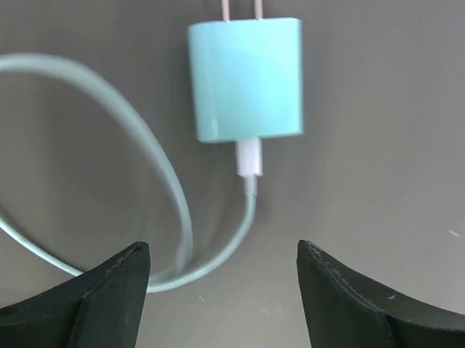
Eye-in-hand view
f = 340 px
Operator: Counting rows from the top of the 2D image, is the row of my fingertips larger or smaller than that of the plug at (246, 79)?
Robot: larger
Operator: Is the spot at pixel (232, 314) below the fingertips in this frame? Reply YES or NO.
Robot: YES
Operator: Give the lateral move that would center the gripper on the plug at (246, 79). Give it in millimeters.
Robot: 8 to the right
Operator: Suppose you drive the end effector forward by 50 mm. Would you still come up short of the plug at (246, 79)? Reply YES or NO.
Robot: NO
